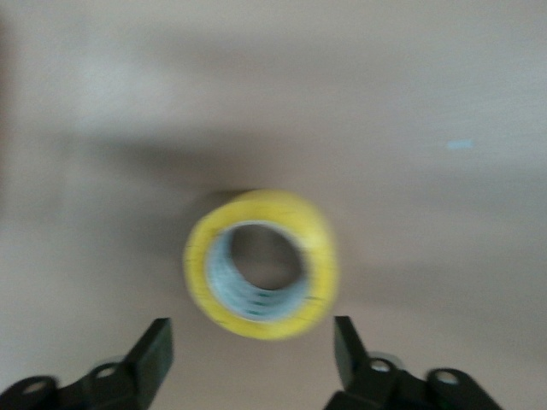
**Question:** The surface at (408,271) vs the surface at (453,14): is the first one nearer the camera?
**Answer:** No

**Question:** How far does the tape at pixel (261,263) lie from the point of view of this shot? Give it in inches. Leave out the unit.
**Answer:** 11.3

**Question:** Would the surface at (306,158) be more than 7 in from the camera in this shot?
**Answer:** Yes

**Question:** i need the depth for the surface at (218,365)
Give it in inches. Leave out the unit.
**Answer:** 12.6

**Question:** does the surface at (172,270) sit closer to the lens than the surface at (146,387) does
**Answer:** No

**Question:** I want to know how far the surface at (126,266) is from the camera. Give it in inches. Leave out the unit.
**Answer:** 12.2

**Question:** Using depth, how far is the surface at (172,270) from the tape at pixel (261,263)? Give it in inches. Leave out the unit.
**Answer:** 3.4

